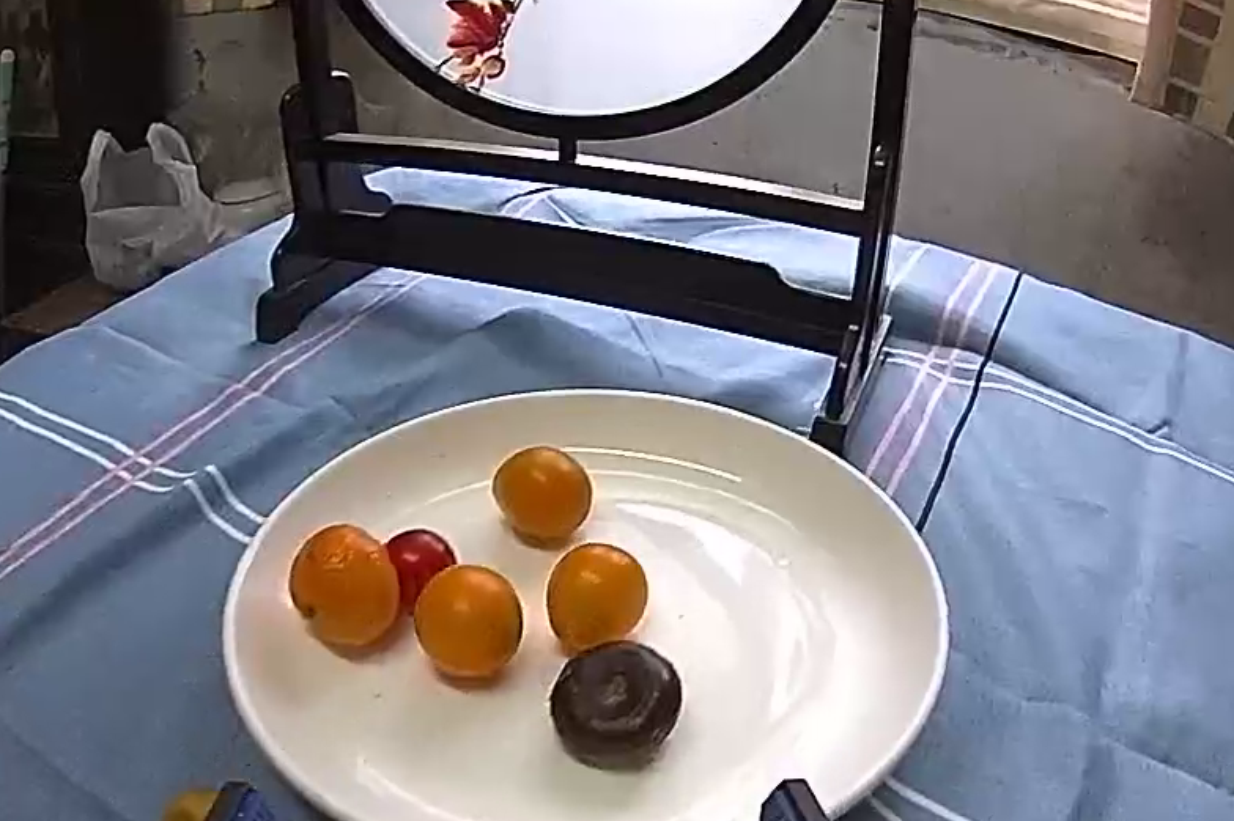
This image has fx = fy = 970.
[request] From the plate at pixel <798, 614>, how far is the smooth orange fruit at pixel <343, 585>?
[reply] 16.8 cm
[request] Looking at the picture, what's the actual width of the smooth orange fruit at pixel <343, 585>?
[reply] 3.7 cm
